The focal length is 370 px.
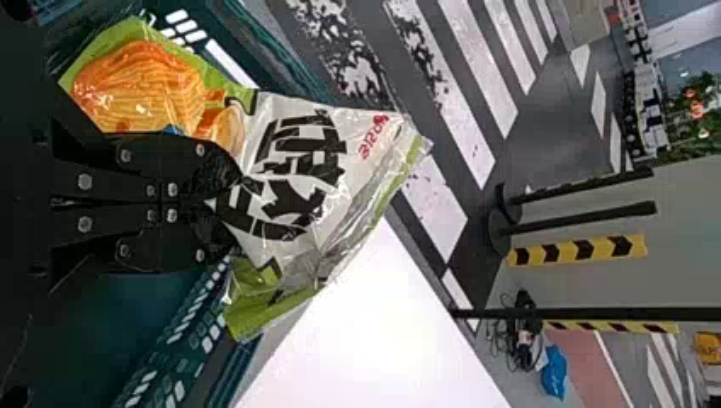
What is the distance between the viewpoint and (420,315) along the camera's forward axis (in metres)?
0.587

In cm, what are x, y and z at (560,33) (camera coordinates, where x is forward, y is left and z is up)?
(539.5, -294.5, 250.2)

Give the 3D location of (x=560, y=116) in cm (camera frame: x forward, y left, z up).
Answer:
(443.6, -241.5, 104.2)

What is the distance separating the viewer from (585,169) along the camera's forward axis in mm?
4793

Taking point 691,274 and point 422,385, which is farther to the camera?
point 691,274

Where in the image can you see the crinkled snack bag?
(293, 174)

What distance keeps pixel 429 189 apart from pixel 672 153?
29.291ft

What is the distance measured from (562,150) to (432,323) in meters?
4.267

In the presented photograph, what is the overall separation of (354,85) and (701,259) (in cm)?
202.8

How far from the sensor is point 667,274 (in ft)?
6.756

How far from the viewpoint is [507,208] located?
2.701 meters

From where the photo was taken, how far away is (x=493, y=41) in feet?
10.812

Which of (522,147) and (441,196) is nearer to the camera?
(441,196)

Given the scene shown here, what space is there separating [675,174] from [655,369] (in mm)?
4571

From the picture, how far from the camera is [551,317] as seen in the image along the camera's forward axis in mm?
1610

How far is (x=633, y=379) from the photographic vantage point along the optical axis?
4.354 m

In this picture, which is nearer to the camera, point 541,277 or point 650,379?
point 541,277

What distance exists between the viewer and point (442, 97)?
7.855 feet
